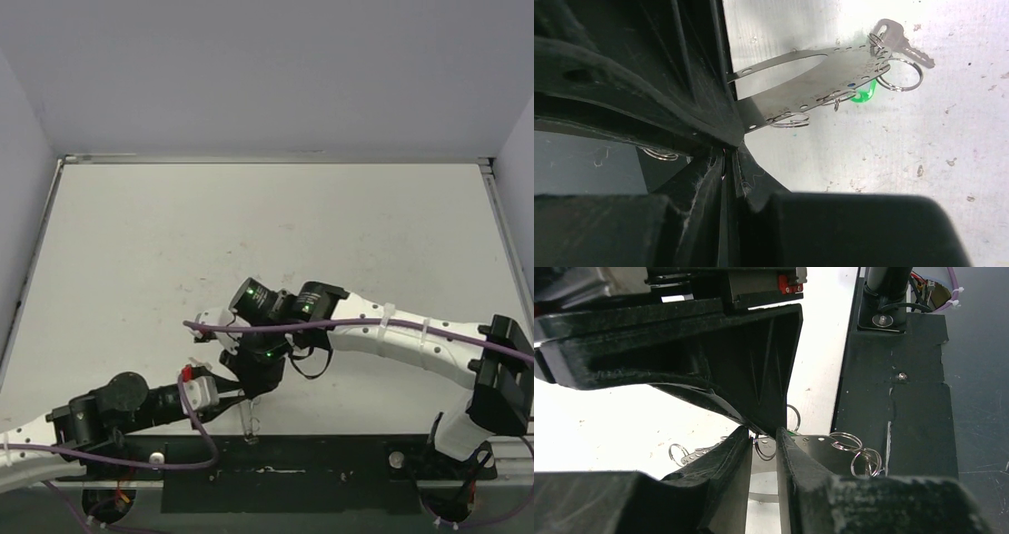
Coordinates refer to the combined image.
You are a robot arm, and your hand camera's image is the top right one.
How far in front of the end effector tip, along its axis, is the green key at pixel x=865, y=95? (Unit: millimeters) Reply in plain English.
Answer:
Projected onto the approach axis, the distance from the fingertips to the green key at pixel x=865, y=95 comes to 82 mm.
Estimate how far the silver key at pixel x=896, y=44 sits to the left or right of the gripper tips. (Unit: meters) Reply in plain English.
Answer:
Lining my fingers up with the silver key at pixel x=896, y=44 takes a sideways move of 0.133 m right.
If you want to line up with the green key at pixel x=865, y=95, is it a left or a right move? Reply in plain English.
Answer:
Aligning the TCP with the green key at pixel x=865, y=95 requires a shift to the right.
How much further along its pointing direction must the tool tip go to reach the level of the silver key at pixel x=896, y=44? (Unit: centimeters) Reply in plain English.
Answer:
In the gripper's forward direction, the gap from the tips to the silver key at pixel x=896, y=44 measures 9.9 cm.
